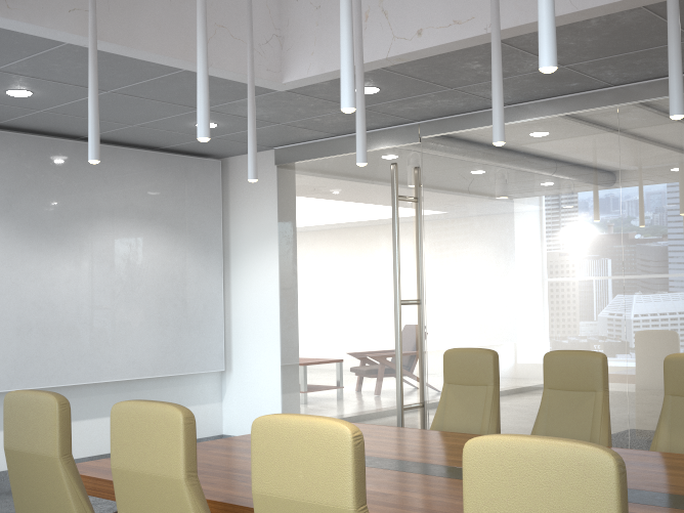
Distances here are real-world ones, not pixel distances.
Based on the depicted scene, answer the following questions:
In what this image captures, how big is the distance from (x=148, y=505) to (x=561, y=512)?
1691mm

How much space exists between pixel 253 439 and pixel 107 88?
16.4 feet

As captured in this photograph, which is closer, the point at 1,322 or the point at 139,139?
the point at 1,322

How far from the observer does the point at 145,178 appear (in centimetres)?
983

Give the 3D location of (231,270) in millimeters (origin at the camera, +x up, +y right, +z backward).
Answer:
(-170, -1306, -10732)

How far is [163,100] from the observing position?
7.74 m

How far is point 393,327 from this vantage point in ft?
30.0

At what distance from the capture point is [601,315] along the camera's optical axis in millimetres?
7719

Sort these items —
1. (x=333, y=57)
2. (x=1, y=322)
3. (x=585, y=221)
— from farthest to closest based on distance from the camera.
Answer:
1. (x=1, y=322)
2. (x=585, y=221)
3. (x=333, y=57)

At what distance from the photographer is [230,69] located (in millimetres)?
6769

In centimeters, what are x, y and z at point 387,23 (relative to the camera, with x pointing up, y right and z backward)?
(167, 32, -652)

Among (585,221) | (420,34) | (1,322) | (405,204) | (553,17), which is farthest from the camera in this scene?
(405,204)

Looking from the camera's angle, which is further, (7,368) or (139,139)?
(139,139)

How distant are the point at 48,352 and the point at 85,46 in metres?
3.83

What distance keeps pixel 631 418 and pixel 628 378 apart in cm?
33

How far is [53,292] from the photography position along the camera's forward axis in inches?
350

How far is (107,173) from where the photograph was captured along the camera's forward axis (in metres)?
9.44

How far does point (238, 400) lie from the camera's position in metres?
10.6

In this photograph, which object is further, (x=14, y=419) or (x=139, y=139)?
(x=139, y=139)

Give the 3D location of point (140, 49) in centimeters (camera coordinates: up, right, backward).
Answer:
(140, -136, -614)

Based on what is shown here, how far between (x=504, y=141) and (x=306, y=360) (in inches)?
205

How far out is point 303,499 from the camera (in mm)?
2794

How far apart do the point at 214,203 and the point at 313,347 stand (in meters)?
2.13
